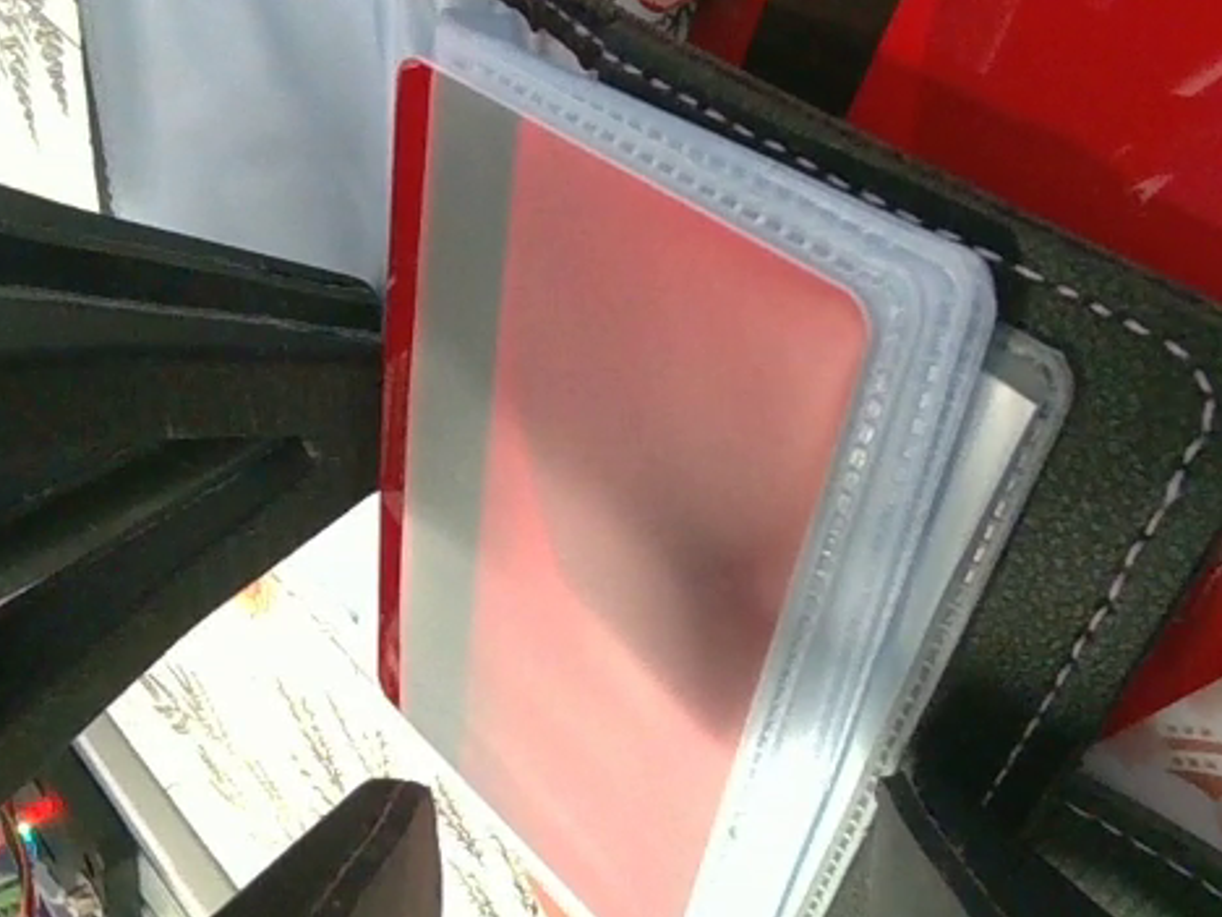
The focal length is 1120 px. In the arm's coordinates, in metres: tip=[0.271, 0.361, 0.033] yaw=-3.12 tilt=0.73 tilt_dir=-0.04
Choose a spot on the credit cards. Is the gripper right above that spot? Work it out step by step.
Credit cards: at (633, 557)
Going straight down, the gripper lands at: (746, 774)
Gap right in the picture ≈ -0.013 m
Gap up in the picture ≈ 0.018 m
Picture right, in the arm's axes = (cos(yaw), sin(yaw)) = (cos(-3.12), sin(-3.12)) = (-1.000, -0.022)
Picture up, in the arm's axes = (-sin(yaw), cos(yaw)) = (0.022, -1.000)
Move = gap right * picture right + gap up * picture up = -0.013 * (-1.000, -0.022) + 0.018 * (0.022, -1.000) = (0.013, -0.018) m
Target = tip + move = (0.271, 0.361) + (0.013, -0.018) = (0.284, 0.343) m
Length of the move = sqrt(0.013^2 + (-0.018)^2) = 0.022 m
Lined up (within 0.02 m)? 0.022 >= 0.02, so no
